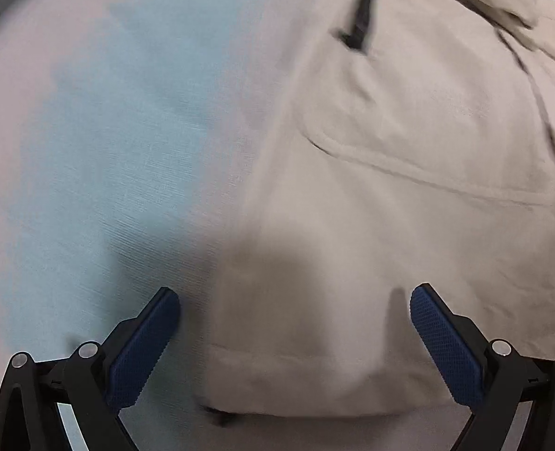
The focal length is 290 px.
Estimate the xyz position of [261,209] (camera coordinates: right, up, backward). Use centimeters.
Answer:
(-0.7, 0.7, -12.9)

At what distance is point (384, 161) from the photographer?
0.463 feet

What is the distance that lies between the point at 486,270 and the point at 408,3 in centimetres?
24.4

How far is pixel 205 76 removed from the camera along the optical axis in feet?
0.517

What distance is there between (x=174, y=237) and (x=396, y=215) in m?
0.109

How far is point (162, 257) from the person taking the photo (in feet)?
0.422

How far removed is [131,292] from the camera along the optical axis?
12.3 centimetres

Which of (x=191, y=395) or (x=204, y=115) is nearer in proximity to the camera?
(x=191, y=395)

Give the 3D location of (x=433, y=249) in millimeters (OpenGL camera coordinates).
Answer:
(80, -13, -133)

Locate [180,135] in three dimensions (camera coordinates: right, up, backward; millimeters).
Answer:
(-53, 48, -146)

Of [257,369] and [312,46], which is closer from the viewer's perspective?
[257,369]

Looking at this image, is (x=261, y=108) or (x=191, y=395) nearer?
(x=191, y=395)

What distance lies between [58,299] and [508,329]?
0.256 m

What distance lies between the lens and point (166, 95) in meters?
0.153

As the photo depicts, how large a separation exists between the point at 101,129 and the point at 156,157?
48 millimetres

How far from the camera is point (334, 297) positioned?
0.123 meters

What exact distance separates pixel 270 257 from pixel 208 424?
0.288 ft

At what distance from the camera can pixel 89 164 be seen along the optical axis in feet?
0.456

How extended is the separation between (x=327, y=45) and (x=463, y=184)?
0.122 metres

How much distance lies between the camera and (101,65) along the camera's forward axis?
15.9 cm

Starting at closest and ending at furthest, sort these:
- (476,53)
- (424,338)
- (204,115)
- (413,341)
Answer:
(424,338)
(413,341)
(204,115)
(476,53)

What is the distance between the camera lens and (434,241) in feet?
0.440

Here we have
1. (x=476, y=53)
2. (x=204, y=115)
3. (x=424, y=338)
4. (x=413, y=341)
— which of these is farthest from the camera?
(x=476, y=53)
